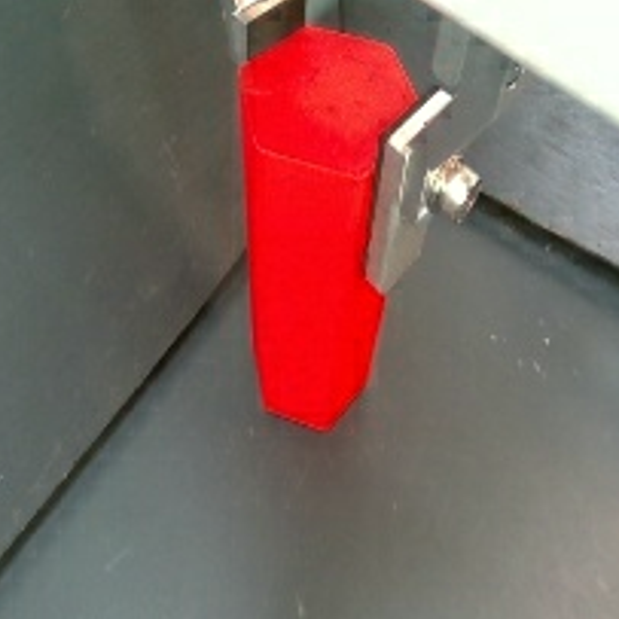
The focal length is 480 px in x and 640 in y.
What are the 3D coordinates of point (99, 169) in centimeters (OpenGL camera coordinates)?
(-8.2, 4.1, -18.1)

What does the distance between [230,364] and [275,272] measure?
7.7 centimetres

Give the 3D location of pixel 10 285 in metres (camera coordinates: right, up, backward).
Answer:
(-0.104, 0.006, -0.161)

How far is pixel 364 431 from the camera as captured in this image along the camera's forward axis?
19.5 centimetres

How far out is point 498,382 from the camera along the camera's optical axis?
0.682 feet

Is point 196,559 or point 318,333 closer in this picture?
point 318,333

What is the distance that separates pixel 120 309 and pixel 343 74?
111 millimetres

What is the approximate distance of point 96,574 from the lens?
0.166m

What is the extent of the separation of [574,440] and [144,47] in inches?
8.46

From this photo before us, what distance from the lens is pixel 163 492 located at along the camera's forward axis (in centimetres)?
18.0

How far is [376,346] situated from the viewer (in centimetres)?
21.4

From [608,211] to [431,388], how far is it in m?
0.109

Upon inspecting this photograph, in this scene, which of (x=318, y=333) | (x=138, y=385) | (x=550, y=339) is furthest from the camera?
(x=550, y=339)

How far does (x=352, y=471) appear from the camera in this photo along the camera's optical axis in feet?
0.615

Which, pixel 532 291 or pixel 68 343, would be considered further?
pixel 532 291

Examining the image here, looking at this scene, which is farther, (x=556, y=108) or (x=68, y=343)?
(x=556, y=108)

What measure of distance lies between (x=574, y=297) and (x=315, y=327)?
5.94 inches

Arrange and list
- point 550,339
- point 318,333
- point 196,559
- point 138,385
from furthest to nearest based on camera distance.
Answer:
point 550,339 → point 138,385 → point 196,559 → point 318,333

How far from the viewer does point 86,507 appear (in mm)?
176

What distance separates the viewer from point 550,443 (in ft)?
0.643

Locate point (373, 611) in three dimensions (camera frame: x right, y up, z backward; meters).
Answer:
(0.022, -0.077, -0.165)

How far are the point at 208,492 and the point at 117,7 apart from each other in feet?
0.488

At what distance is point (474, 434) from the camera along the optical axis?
7.74 inches
